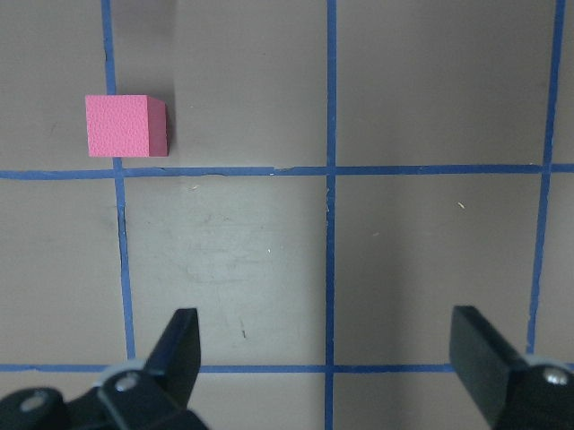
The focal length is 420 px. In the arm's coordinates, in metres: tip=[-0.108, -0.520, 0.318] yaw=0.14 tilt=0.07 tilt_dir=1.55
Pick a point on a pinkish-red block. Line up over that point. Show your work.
Pinkish-red block: at (126, 124)
Where the gripper would land: (308, 208)
Offset right in the picture: about -0.177 m
Offset up in the picture: about 0.093 m
Picture right, in the arm's axes = (cos(yaw), sin(yaw)) = (cos(0.14), sin(0.14)) = (0.990, 0.140)
Picture up, in the arm's axes = (-sin(yaw), cos(yaw)) = (-0.140, 0.990)
Move = offset right * picture right + offset up * picture up = -0.177 * (0.990, 0.140) + 0.093 * (-0.140, 0.990) = (-0.188, 0.067) m
Goal = tip + move = (-0.108, -0.520) + (-0.188, 0.067) = (-0.296, -0.453) m
Length of the move = sqrt((-0.188)^2 + 0.067^2) = 0.200 m
Lined up before the move (within 0.02 m)? 0.200 >= 0.02, so no
